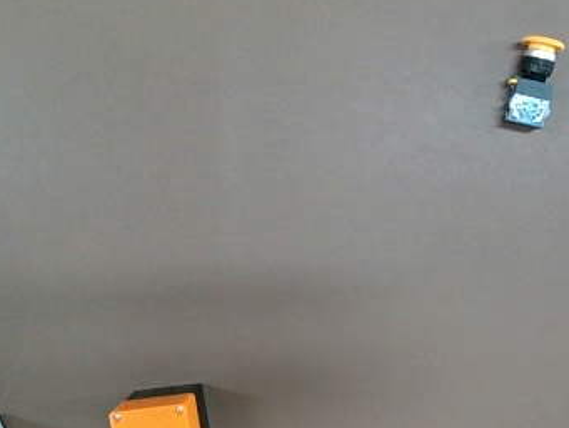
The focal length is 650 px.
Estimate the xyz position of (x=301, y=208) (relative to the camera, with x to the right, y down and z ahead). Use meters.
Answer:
(0.017, -0.005, 0.623)

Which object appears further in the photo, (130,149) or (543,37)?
(130,149)

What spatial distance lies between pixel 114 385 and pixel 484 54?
48.2 cm

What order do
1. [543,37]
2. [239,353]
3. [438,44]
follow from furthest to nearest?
[239,353] > [438,44] > [543,37]

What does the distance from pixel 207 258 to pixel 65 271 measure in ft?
0.462

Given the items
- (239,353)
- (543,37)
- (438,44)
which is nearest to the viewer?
(543,37)

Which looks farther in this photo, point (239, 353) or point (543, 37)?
point (239, 353)

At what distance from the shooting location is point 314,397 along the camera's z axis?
633 millimetres

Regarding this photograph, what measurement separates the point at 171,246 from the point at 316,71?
0.217 metres

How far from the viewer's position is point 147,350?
651mm

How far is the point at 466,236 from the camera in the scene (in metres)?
0.605

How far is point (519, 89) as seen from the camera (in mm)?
565

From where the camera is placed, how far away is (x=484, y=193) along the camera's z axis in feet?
1.970

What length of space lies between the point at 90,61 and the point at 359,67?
0.251 metres

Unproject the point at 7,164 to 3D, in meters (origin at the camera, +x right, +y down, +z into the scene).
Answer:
(-0.262, -0.045, 0.657)

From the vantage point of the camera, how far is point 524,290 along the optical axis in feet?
1.969

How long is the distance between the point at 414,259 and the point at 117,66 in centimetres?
33.3

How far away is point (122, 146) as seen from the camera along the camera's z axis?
642 mm

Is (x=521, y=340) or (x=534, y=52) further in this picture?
(x=521, y=340)

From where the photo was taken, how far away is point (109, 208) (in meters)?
0.647

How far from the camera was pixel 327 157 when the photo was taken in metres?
0.617

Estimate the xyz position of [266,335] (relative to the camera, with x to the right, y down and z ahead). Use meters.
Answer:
(-0.017, 0.119, 0.635)

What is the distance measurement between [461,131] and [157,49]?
29.3 centimetres
